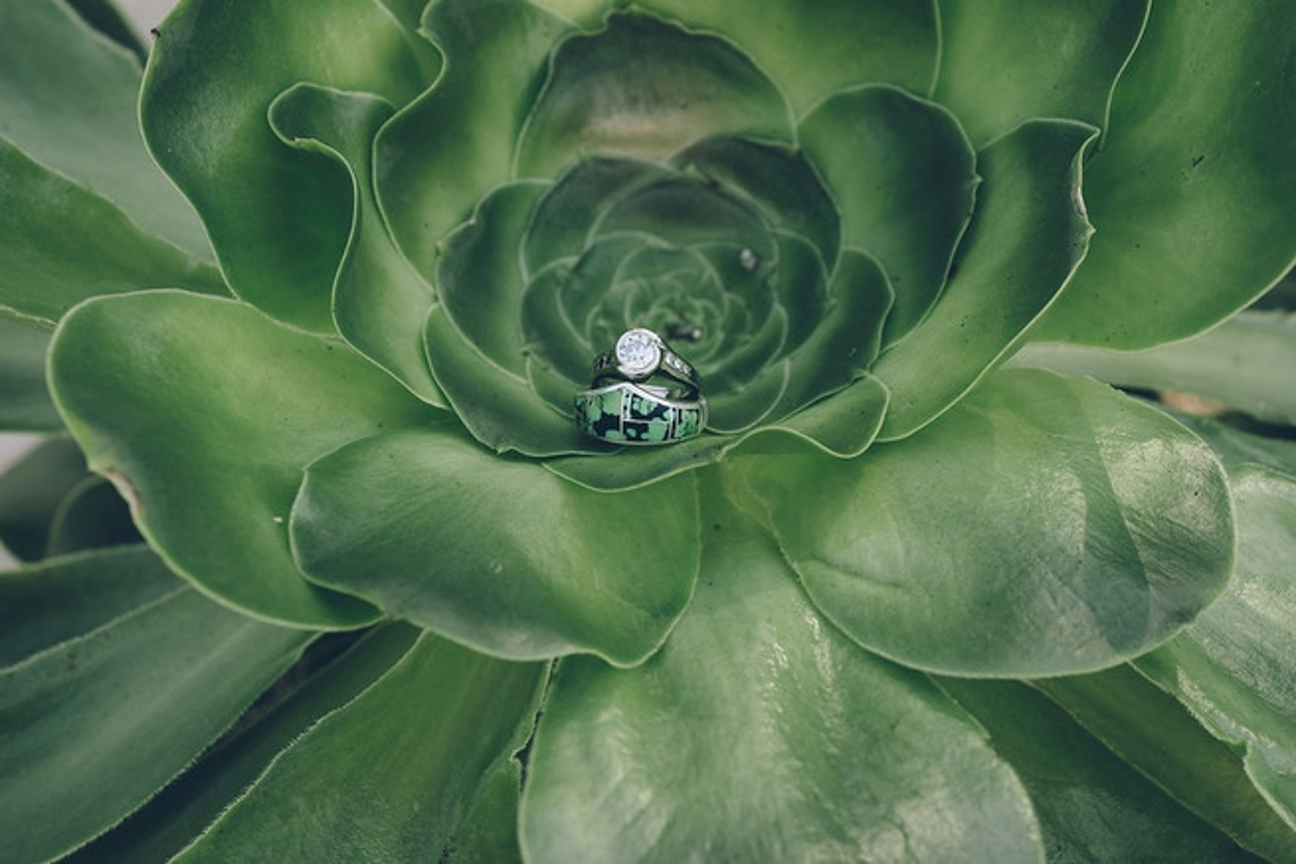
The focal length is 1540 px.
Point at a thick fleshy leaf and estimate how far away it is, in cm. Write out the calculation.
Position in the image: (1010, 532)
Endpoints: (780, 540), (1231, 520)
Apparent size = √((1231 - 780)² + (540 - 520)²) = 451 px
Real size ≈ 6.8 cm
Distance from the camera = focal length × real size / apparent size = 1540 × 6.8 / 451 = 23.2 cm
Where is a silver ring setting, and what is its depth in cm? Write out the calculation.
Position in the image: (642, 394)
Endpoints: (576, 396), (701, 394)
Apparent size = √((701 - 576)² + (396 - 394)²) = 125 px
Real size ≈ 2.2 cm
Distance from the camera = focal length × real size / apparent size = 1540 × 2.2 / 125 = 27.1 cm
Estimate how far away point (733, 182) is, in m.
0.306
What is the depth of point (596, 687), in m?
0.230
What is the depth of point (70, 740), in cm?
26.6
